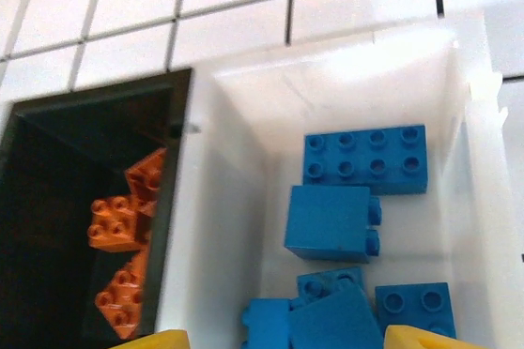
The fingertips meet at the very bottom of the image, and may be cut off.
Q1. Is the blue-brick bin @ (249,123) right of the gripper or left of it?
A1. left

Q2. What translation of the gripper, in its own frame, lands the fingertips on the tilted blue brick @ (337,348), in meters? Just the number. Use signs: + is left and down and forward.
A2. -0.020, 0.032, 0.030

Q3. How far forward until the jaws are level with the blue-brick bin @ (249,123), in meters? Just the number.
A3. 0.129

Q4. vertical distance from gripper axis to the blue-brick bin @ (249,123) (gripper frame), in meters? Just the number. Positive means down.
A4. -0.026

